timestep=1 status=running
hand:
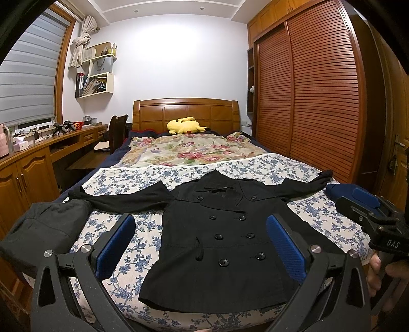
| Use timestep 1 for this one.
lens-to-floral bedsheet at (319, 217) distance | 43.4 centimeters |
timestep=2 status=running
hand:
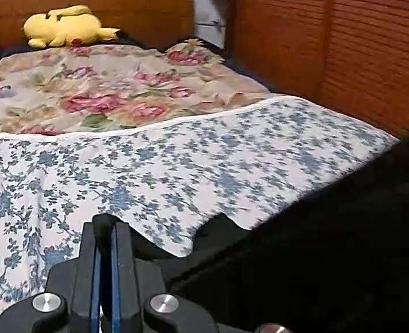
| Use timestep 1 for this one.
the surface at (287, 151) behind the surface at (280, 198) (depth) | 65.4 centimeters |
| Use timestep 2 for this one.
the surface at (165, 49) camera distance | 179.7 centimeters |
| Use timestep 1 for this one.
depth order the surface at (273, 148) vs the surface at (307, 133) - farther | the surface at (273, 148) |
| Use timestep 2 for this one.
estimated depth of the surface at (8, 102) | 95.0 centimeters |
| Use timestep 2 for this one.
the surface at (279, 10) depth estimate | 139.5 centimeters |
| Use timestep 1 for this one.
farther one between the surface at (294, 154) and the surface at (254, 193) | the surface at (294, 154) |
